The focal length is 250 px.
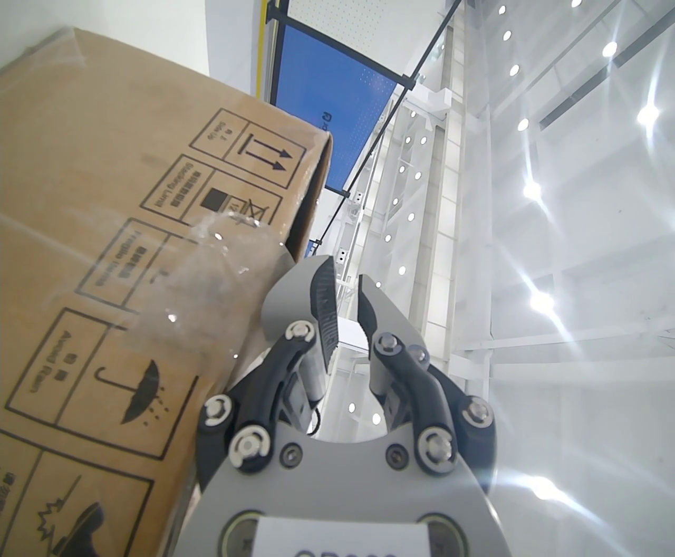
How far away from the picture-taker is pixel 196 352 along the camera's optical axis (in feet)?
0.279

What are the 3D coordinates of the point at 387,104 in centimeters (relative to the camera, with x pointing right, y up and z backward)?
(36.7, 147.2, -208.3)

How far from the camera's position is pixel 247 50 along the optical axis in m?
1.622

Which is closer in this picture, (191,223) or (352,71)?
(191,223)

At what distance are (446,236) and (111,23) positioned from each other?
5.915 m

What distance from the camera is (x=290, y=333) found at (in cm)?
8.8

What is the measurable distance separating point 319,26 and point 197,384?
96.18 inches

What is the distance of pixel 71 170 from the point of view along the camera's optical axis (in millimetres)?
92

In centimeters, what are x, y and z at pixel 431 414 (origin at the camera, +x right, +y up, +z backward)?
(2.3, -3.5, -6.5)

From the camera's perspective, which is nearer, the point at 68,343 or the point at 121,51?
the point at 68,343

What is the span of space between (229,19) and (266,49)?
68.6 centimetres

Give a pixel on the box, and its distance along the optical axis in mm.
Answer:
(132, 238), 92 mm

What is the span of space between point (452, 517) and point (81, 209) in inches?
5.85

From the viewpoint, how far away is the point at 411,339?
0.091 metres

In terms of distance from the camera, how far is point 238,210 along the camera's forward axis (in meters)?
0.113

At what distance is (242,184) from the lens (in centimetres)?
11.8

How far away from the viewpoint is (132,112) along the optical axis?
112mm

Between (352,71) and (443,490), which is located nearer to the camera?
(443,490)
